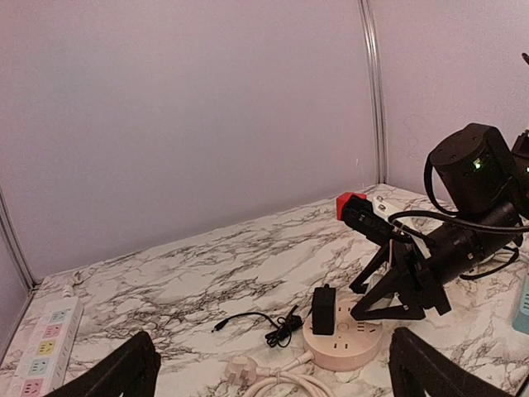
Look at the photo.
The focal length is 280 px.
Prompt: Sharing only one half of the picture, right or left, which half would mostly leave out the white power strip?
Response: Right

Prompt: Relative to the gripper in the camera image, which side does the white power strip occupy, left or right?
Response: Left

